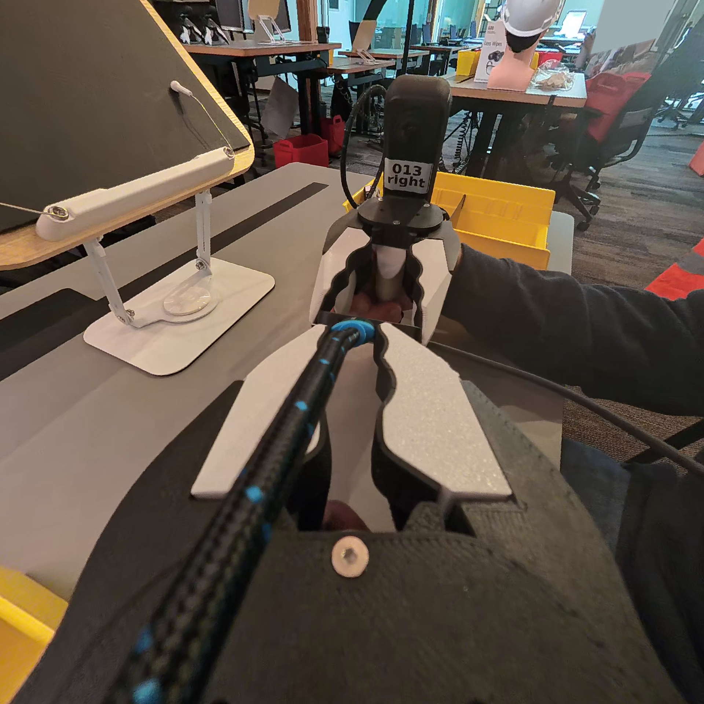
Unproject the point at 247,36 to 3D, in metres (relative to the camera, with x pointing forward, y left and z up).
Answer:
(2.796, 0.991, 2.990)

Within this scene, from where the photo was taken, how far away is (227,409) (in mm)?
83

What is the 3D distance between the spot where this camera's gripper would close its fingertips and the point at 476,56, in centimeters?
240.5

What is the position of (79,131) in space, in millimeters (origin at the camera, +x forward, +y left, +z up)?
(262, 242, 196)

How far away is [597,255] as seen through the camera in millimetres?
1910

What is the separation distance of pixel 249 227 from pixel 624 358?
62.7 cm

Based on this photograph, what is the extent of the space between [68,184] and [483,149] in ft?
6.18

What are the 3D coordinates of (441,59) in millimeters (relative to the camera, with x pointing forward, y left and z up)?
(4884, -1482, 4835)

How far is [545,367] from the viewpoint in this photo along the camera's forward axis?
0.34 metres

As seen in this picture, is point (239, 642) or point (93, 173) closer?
point (239, 642)

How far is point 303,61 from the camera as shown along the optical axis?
228.9cm

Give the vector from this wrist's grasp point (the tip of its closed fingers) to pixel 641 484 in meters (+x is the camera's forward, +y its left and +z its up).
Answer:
(0.153, -0.289, -0.143)

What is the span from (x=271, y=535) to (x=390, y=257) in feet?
0.77

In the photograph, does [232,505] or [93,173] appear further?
[93,173]

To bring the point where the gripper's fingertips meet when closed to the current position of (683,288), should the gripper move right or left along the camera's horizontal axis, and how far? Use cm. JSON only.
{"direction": "right", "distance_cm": 117.5}

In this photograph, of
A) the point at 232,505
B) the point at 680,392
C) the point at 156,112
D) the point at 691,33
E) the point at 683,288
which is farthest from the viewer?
the point at 691,33

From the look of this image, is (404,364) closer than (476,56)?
Yes

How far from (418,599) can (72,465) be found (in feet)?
1.19

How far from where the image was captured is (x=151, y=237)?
56.4cm

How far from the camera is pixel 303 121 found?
2.90m

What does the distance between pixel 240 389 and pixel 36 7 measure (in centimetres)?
44.6

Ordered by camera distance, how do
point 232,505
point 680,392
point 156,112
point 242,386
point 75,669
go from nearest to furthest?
point 75,669 < point 232,505 < point 242,386 < point 680,392 < point 156,112

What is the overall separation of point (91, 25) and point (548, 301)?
21.21 inches

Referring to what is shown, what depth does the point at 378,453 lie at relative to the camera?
74mm

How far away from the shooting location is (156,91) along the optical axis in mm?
321

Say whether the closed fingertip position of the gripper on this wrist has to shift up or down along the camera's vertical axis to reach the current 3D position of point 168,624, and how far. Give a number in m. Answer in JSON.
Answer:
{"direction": "down", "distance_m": 0.049}

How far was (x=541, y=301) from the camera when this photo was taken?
1.029ft
